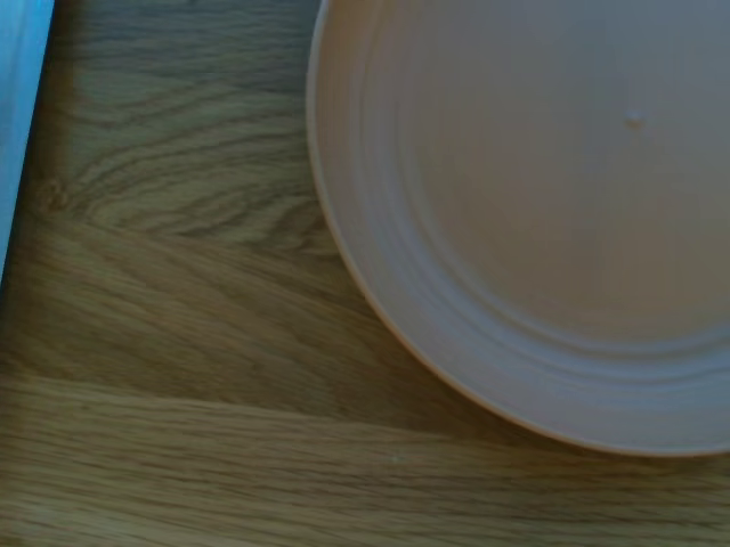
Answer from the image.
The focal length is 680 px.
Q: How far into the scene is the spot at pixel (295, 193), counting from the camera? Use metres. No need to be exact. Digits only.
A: 0.22
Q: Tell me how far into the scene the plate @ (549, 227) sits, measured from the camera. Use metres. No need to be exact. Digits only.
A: 0.22
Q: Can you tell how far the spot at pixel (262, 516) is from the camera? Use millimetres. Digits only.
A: 218
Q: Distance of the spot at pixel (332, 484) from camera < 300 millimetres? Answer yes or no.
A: yes
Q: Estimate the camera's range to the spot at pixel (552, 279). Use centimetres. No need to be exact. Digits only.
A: 22
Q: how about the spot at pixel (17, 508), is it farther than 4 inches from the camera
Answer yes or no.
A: yes
